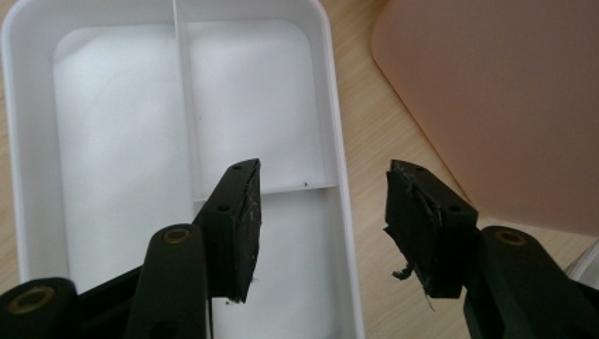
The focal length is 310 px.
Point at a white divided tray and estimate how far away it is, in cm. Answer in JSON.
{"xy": [163, 89], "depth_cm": 17.7}
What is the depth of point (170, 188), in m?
0.17
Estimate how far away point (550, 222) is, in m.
0.14
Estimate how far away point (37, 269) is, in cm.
15.1
